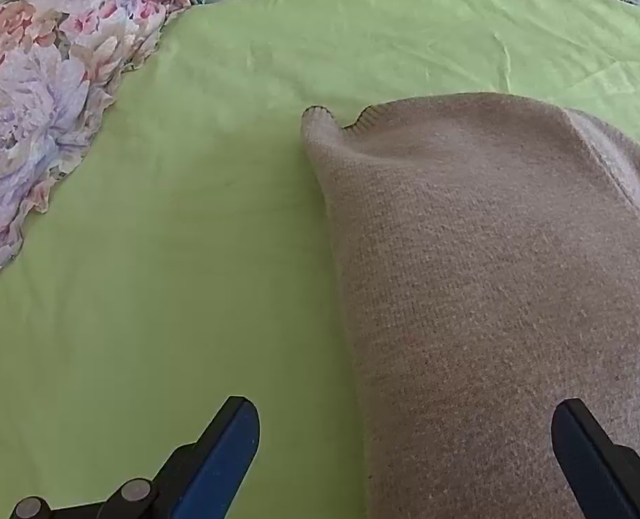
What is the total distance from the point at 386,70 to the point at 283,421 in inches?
12.45

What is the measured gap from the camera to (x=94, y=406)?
22.8 centimetres

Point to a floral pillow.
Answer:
(6, 107)

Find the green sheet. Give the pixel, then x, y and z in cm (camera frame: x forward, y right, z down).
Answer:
[151,252], at (29.4, -12.4, -0.7)

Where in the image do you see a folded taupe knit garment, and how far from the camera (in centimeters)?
[524,333], 15.3 centimeters

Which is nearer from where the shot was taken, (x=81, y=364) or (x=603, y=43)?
(x=81, y=364)

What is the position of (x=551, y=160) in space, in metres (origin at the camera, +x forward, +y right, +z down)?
(0.220, 0.134, -0.061)

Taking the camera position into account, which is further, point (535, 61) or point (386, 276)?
point (535, 61)

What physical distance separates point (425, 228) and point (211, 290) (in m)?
0.14

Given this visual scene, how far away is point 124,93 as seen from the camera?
1.407 feet

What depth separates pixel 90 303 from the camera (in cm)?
27.7

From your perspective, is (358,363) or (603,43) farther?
(603,43)

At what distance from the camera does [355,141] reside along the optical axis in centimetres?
30.7

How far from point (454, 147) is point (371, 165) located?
0.178ft

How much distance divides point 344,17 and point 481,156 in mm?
288

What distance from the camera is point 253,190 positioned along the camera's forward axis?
31.1 centimetres

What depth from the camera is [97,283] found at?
0.29m

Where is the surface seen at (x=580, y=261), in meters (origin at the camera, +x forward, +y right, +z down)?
(0.170, 0.119, 0.000)

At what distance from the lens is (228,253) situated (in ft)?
0.92

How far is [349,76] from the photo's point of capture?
37.1 centimetres
